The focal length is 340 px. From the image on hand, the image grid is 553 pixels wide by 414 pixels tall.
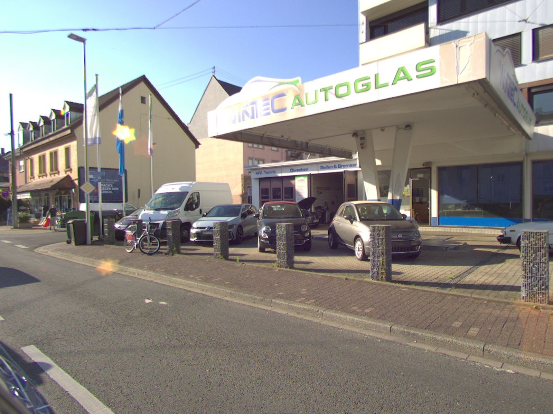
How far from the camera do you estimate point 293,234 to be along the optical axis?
25.7 feet

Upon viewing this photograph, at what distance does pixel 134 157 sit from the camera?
103 ft

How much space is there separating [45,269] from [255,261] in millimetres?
5604

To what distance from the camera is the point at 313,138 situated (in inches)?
542

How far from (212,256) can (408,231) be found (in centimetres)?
548

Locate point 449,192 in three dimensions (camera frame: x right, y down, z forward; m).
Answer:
(8.11, -0.65, 15.86)

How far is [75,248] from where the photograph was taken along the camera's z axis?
13.6 meters

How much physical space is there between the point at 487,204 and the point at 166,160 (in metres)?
27.8

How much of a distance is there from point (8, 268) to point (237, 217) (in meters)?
6.84

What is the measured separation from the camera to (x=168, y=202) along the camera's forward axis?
15436mm

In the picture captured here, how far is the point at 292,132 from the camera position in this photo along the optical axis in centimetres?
1240

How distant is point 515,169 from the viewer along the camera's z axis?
14.1 meters

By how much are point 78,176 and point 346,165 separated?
69.7 ft

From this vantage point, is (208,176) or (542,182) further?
(208,176)

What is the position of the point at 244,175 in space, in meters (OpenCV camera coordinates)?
(-3.77, -3.70, 41.39)

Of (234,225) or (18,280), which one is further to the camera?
(234,225)

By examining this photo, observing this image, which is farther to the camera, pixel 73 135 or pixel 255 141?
pixel 73 135

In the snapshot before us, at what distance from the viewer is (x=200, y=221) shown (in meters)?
12.7

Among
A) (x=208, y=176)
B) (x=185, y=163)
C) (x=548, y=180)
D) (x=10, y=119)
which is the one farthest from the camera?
(x=208, y=176)

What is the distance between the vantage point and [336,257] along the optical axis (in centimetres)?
929

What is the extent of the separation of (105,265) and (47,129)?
30.8 m

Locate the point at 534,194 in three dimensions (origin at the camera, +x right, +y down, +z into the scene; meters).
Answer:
(10.49, -0.48, 13.64)

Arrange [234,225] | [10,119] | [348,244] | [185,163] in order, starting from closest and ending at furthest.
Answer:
[348,244] → [234,225] → [10,119] → [185,163]
